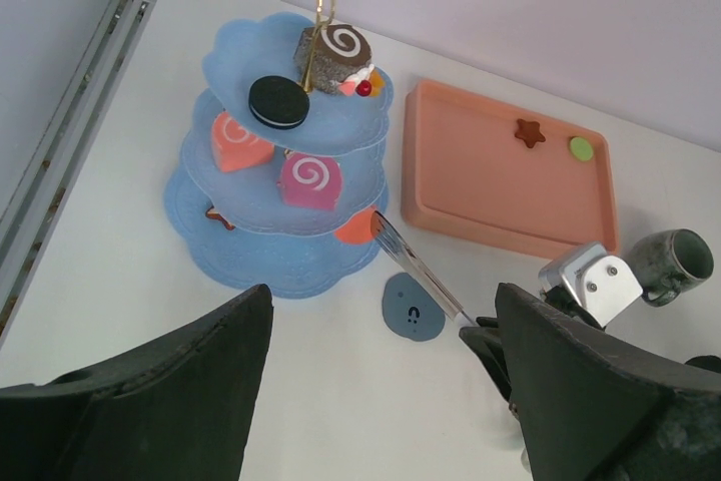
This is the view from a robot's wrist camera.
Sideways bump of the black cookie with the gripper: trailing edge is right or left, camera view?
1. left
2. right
2
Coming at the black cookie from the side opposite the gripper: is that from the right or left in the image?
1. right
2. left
2
